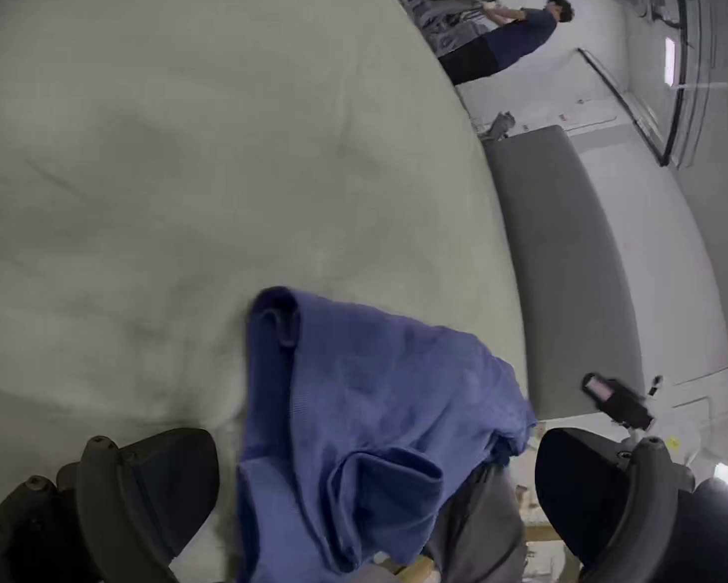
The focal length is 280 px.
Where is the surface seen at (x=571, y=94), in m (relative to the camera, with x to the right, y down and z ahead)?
(5.729, -5.530, 5.222)

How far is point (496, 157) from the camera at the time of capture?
135.1 cm

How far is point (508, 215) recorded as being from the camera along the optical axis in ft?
3.983

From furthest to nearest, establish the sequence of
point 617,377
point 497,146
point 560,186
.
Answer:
point 497,146, point 560,186, point 617,377

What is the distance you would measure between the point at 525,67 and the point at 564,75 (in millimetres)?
1201

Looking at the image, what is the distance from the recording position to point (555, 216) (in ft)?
3.505

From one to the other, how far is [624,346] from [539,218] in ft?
2.224

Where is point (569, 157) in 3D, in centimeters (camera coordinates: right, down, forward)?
(103.8, -68.7, 108.7)

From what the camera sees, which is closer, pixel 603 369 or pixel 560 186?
pixel 603 369

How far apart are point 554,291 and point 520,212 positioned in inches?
16.82

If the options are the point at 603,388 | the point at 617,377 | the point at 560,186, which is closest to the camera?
the point at 603,388

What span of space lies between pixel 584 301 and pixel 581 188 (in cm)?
56.0

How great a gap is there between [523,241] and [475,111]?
7726 mm

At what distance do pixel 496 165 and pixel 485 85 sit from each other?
22.741 feet

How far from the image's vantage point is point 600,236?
0.916m

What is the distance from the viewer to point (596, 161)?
17.962 feet

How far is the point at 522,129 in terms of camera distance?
6.445 metres

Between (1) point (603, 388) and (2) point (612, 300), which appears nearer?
(1) point (603, 388)

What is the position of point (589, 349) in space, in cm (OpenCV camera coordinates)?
(85.8, 22.3, 84.8)

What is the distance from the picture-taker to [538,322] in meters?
0.997

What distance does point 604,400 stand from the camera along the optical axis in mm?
282

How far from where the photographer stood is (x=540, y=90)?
5.443 meters
